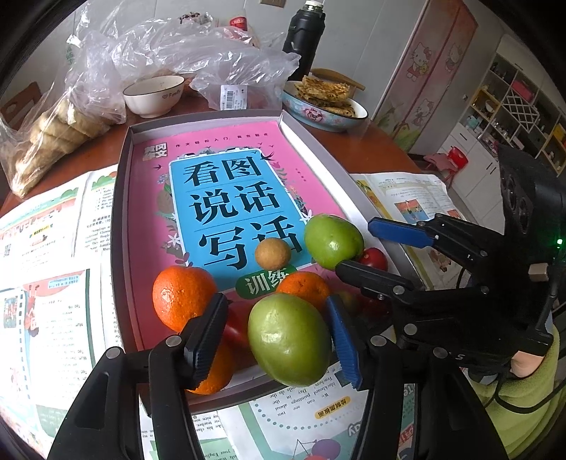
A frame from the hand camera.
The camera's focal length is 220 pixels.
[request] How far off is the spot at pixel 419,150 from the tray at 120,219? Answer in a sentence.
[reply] The distance from the tray at 120,219 to the spot at pixel 419,150 is 284.0 centimeters.
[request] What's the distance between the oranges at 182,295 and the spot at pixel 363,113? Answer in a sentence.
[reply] Measured point to point, the oranges at 182,295 and the spot at pixel 363,113 are 45.0 centimeters apart.
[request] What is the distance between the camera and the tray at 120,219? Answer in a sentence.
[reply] The depth at the tray at 120,219 is 14.9 centimeters.
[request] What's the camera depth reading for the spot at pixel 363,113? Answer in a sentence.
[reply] The distance from the camera to the spot at pixel 363,113 is 36.7 centimeters.
